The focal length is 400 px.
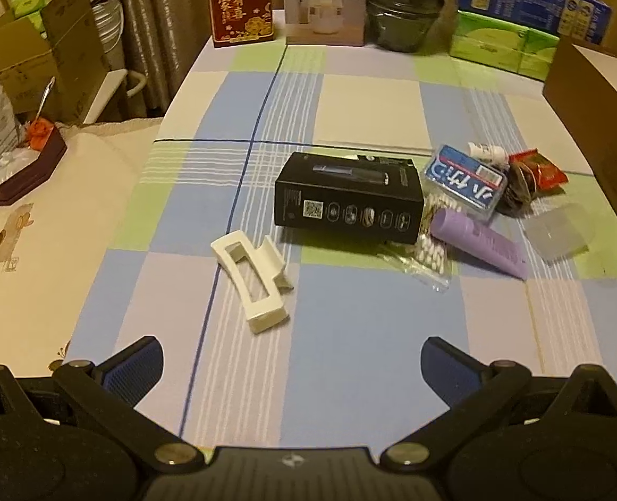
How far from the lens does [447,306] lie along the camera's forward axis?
13.06 inches

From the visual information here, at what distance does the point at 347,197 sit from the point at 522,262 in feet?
0.641

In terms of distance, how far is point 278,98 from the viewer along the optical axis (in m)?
0.521

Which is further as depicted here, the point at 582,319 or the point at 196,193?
the point at 196,193

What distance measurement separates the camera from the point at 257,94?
1.721ft

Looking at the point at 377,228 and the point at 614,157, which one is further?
the point at 614,157

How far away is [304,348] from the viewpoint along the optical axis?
30.7 cm

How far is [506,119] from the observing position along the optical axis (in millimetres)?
511

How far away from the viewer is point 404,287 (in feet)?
1.127

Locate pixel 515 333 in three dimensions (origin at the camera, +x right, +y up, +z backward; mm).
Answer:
(185, -74, -313)

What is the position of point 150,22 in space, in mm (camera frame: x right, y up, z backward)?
(-661, 970, -1383)

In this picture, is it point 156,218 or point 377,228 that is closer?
point 377,228

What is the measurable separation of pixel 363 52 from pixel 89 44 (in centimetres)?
103.1

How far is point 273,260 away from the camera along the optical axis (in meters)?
0.318

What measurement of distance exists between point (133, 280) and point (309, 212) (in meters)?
0.173

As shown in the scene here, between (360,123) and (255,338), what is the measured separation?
312 mm

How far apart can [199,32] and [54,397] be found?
5.882ft

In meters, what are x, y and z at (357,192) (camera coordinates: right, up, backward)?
(0.040, 0.048, -0.324)

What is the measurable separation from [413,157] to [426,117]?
0.302 ft

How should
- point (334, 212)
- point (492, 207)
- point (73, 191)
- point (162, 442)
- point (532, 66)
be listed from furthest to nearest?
point (73, 191)
point (532, 66)
point (492, 207)
point (334, 212)
point (162, 442)

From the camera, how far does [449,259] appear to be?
0.361m

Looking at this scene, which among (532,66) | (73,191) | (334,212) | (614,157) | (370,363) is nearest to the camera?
(370,363)

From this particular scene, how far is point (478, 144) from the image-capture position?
472mm
